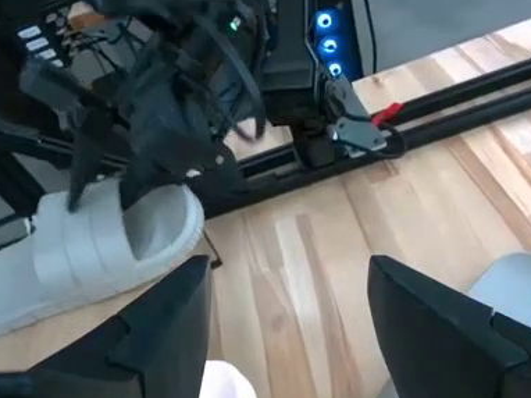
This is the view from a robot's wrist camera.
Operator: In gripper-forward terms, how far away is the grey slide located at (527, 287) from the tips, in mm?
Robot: 254
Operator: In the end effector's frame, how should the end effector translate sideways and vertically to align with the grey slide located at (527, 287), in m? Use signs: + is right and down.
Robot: +0.233, +0.164
